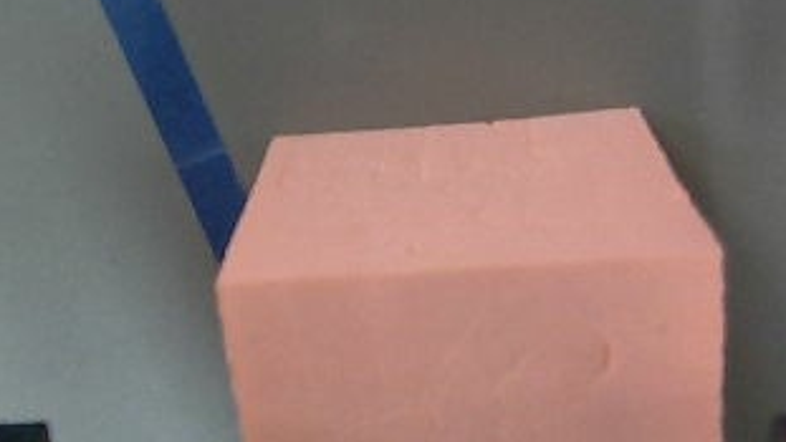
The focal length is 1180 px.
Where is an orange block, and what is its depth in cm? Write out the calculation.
Location: (473, 311)
Edges: (236, 401), (720, 378)
Size in the image = sqrt((720 - 236)^2 + (401 - 378)^2) = 485 px
Real size ≈ 6.1 cm
Depth = focal length * real size / size in the image = 1180 * 6.1 / 485 = 14.8 cm
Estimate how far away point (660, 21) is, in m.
0.19
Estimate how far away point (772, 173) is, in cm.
19.8
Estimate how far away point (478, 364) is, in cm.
14.8
